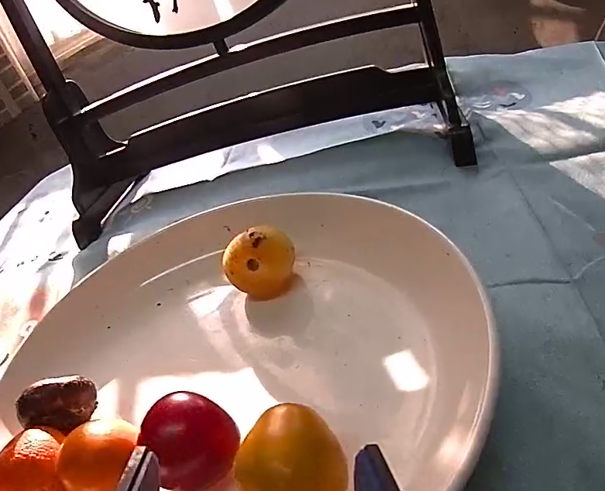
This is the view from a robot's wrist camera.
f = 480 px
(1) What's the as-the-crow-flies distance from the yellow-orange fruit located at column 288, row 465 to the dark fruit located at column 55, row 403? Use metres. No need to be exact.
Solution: Roughly 0.13 m.
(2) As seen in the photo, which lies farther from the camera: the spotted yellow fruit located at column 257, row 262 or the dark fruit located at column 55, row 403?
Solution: The spotted yellow fruit.
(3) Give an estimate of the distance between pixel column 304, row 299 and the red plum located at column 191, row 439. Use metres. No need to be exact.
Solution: Roughly 0.11 m.
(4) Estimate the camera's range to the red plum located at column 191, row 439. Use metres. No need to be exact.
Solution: Roughly 0.15 m.
